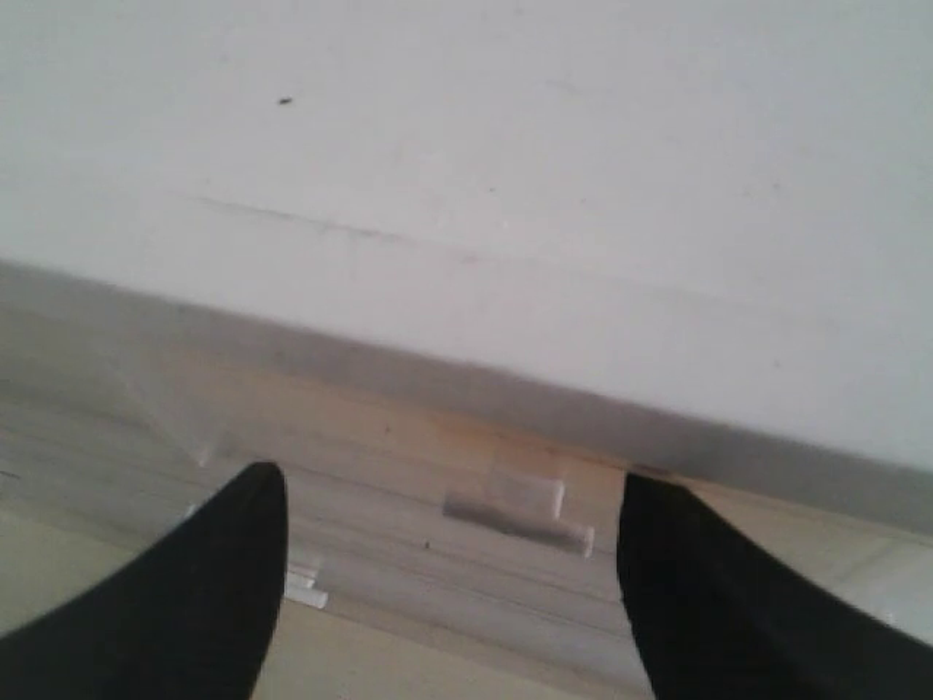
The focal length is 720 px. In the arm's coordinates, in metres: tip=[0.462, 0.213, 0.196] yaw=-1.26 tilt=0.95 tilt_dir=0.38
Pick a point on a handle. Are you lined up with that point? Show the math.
Handle: pixel (515, 515)
Spot straight below the gripper: (497, 685)
Gap right in the picture ~ 0.009 m
Gap up in the picture ~ 0.006 m
Picture right, in the arm's axes = (cos(yaw), sin(yaw)) = (cos(-1.26), sin(-1.26)) = (0.306, -0.952)
Picture up, in the arm's axes = (-sin(yaw), cos(yaw)) = (0.952, 0.306)
Move = gap right * picture right + gap up * picture up = 0.009 * (0.306, -0.952) + 0.006 * (0.952, 0.306) = (0.008, -0.007) m
Target = tip + move = (0.462, 0.213) + (0.008, -0.007) = (0.470, 0.206) m
Length of the move = sqrt(0.008**2 + (-0.007)**2) = 0.011 m
Lined up (within 0.02 m)? 0.011 < 0.02, so yes
